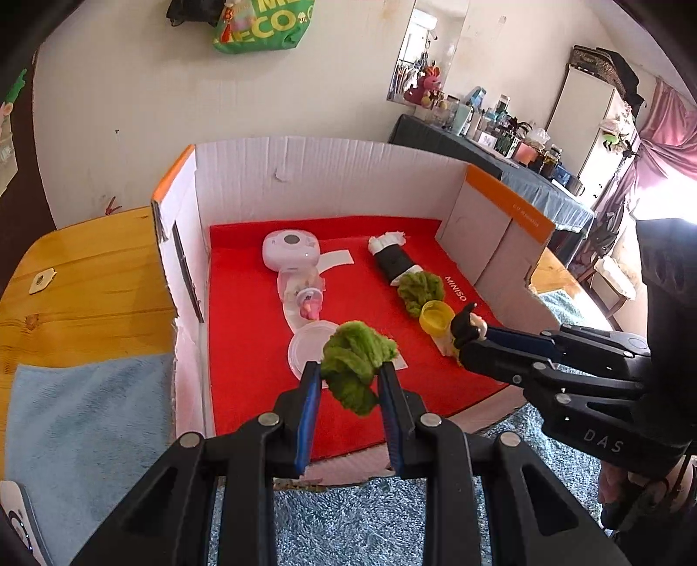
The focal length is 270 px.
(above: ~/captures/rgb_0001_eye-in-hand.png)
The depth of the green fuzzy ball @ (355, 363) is 109 mm.
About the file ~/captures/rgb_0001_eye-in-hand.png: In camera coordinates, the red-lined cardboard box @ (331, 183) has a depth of 231 mm.
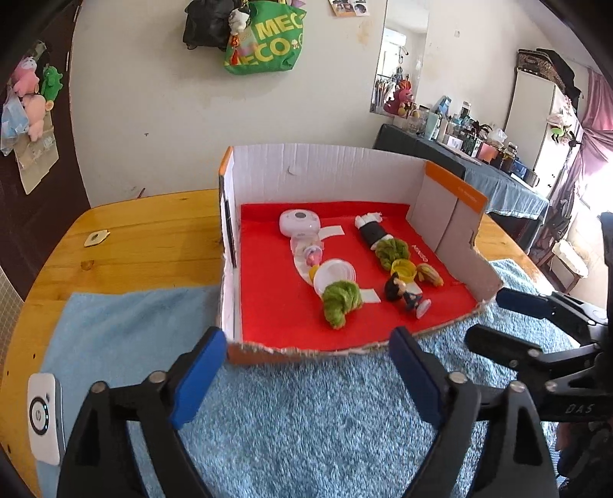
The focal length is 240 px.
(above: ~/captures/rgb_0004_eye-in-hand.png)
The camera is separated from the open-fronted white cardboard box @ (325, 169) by 289 mm.
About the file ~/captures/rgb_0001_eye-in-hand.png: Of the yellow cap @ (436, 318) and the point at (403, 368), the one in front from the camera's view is the point at (403, 368).
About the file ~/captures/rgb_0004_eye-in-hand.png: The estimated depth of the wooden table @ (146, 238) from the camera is 282 mm.
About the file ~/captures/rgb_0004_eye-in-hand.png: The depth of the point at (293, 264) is 257 mm.
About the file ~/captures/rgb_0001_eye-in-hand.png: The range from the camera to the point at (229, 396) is 147 mm.
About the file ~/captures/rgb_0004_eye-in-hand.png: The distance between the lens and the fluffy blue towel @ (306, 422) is 142 mm.
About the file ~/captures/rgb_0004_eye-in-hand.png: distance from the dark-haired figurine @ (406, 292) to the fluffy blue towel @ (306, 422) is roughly 149 mm
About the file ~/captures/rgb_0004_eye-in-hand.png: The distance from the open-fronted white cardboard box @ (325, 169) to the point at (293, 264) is 135 mm.
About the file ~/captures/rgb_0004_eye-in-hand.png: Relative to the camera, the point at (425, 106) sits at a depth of 1026 mm.
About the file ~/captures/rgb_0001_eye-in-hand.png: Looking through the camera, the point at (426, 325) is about 212 mm away.
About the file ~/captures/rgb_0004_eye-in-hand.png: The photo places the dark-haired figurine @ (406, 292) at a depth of 215 mm.
